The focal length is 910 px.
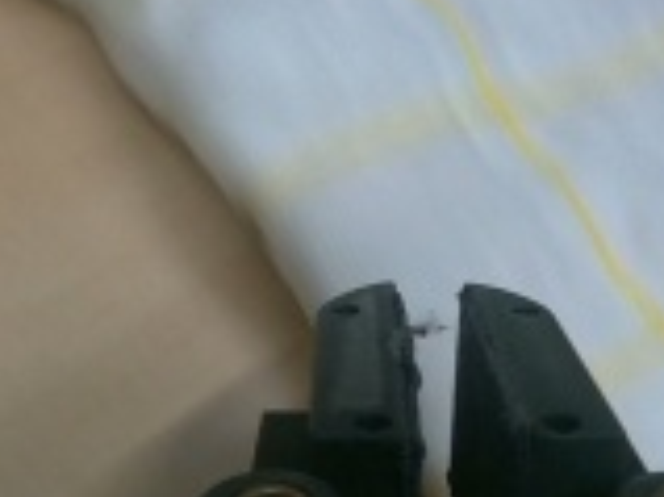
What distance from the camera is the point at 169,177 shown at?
5.65 inches

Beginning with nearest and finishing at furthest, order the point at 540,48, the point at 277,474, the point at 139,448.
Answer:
the point at 277,474
the point at 139,448
the point at 540,48

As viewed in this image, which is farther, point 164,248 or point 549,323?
point 164,248

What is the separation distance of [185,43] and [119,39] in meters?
0.01

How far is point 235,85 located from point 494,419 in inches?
3.19

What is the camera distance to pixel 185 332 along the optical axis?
128mm

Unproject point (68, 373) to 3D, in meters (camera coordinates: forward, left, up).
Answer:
(0.121, 0.035, -0.017)

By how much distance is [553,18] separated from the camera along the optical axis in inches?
7.03

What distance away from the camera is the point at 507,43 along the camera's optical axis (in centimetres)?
17.1

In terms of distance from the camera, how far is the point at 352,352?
88mm

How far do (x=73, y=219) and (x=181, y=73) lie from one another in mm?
29

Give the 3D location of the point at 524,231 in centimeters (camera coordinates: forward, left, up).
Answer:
(14.7, -3.1, 0.2)

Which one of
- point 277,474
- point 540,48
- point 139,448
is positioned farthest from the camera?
point 540,48

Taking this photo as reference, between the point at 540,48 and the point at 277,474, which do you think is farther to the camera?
the point at 540,48

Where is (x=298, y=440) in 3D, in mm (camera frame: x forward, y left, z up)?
(83, 3, -18)

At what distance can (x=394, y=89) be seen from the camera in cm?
15.4

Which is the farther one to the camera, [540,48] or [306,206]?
[540,48]

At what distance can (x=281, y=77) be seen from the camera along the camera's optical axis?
148 mm

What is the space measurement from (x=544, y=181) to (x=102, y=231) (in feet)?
0.24

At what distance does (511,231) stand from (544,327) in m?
0.06

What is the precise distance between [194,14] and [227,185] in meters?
0.03

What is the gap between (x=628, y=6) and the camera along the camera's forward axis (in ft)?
0.61

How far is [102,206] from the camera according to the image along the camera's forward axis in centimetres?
13.8
